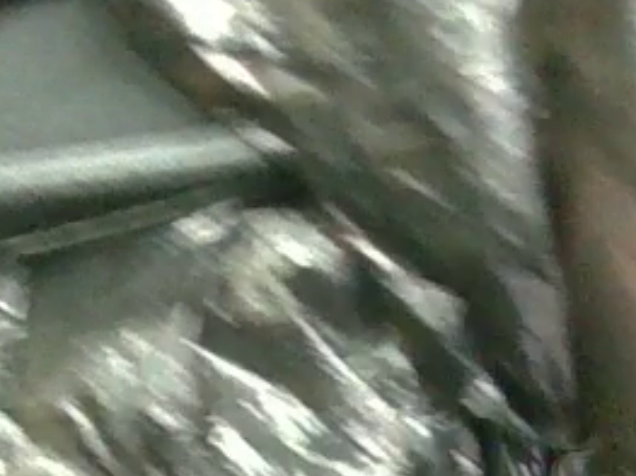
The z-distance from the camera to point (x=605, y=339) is 10.6 centimetres.
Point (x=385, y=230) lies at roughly 9.4 centimetres from the camera.
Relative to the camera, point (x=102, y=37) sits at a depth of 9.6 centimetres.
